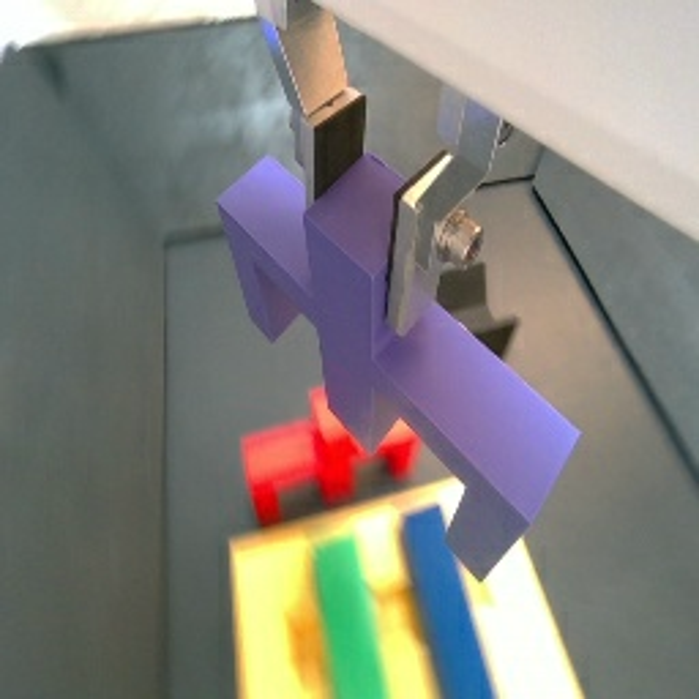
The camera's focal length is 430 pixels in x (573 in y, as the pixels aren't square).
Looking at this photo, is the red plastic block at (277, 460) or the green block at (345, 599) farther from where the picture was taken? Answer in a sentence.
That would be the red plastic block.
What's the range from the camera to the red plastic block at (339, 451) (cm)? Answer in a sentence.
It's about 36.1 centimetres away.
